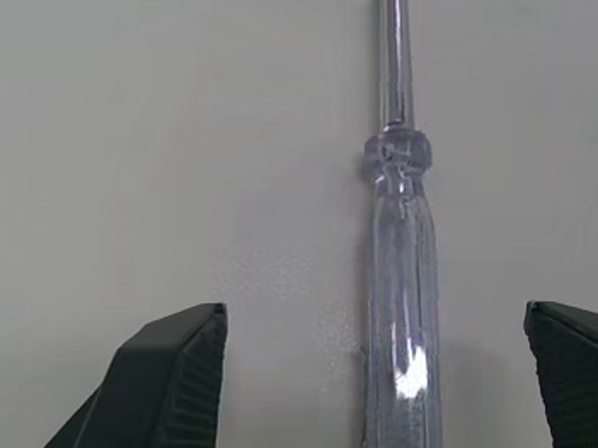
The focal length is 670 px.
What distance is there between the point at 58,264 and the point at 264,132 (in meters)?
0.04

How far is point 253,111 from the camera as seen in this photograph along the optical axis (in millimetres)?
131

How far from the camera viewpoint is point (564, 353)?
91 millimetres

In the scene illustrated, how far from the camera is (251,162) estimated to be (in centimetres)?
12.8

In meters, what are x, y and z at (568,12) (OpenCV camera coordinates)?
(0.058, -0.045, 0.144)

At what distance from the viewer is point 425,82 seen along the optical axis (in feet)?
0.44

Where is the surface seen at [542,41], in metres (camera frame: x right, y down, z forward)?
(0.051, -0.038, 0.141)

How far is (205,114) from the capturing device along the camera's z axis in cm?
13.0

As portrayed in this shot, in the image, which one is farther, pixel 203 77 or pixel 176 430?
pixel 203 77

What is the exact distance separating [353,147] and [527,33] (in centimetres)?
4.6

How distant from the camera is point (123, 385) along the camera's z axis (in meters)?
0.07

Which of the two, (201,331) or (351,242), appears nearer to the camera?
(201,331)

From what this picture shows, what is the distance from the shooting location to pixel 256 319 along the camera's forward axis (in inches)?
4.68

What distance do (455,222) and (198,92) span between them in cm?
5.5

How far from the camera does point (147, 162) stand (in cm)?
12.6

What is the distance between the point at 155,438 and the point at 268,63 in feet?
0.29

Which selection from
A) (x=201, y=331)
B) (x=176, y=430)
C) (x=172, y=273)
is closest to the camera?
(x=176, y=430)
